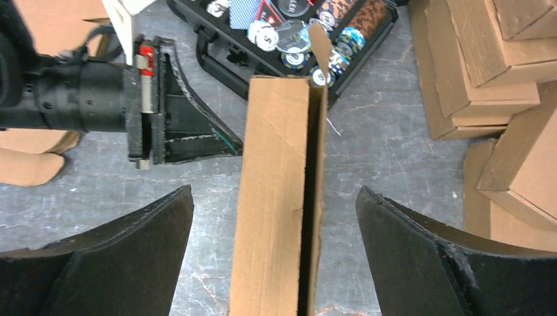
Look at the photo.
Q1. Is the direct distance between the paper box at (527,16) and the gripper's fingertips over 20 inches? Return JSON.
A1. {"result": false}

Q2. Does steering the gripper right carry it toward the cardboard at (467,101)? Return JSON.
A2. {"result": true}

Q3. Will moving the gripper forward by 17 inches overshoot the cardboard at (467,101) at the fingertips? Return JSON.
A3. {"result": true}

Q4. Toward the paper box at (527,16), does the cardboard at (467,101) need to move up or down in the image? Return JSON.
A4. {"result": "up"}

